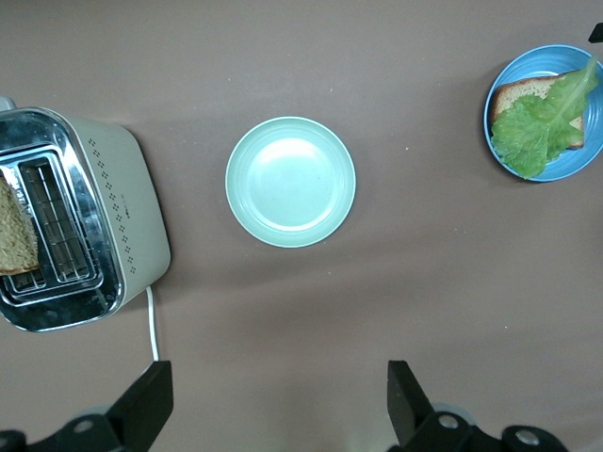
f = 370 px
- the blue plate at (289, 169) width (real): 198 mm
